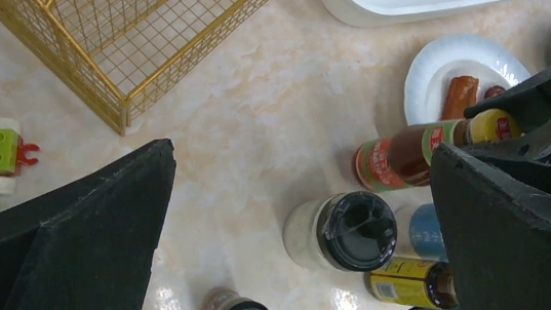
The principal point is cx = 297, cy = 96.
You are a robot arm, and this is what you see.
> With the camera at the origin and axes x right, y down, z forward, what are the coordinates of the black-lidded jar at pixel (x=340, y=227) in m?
(0.033, 0.101, 0.341)
